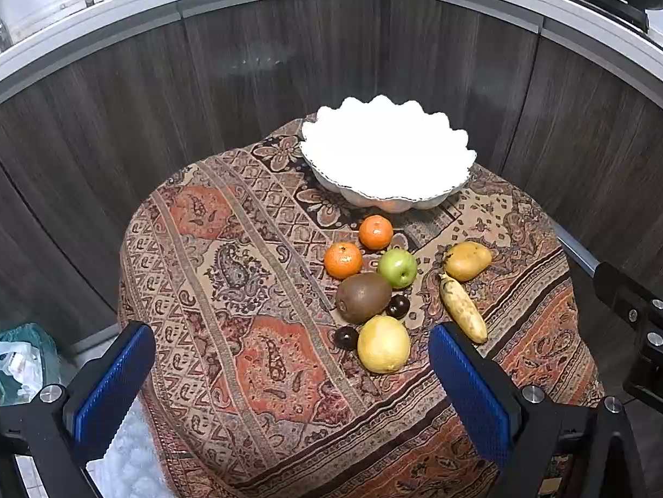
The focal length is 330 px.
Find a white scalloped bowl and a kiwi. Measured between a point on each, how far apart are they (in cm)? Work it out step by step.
White scalloped bowl: at (386, 156), depth ≈ 56.8 cm
Kiwi: at (362, 297), depth ≈ 34.5 cm
Offset across the image ≈ 22.2 cm
Depth offset = 56.8 − 34.5 = 22.3 cm
Distance = √(offset across the image² + depth offset²) = √(22.2² + 22.3²) = 31.5 cm
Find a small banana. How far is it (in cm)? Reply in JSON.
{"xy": [464, 309], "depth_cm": 33.9}
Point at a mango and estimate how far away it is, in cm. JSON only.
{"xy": [466, 260], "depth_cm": 37.1}
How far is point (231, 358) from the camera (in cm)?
34.9
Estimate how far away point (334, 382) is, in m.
0.321
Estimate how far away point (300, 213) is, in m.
0.497
